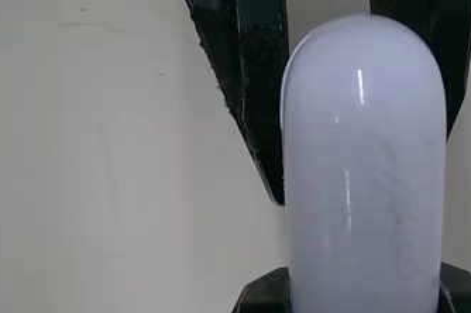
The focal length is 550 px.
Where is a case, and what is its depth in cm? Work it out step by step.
Pixel: (363, 205)
Endpoints: (285, 203), (443, 203)
Apparent size = 443 − 285 = 158 px
Real size ≈ 2.1 cm
Depth = focal length × real size / apparent size = 550 × 2.1 / 158 = 7.3 cm
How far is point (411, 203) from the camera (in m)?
0.068
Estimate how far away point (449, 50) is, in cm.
8.5
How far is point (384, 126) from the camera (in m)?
0.066
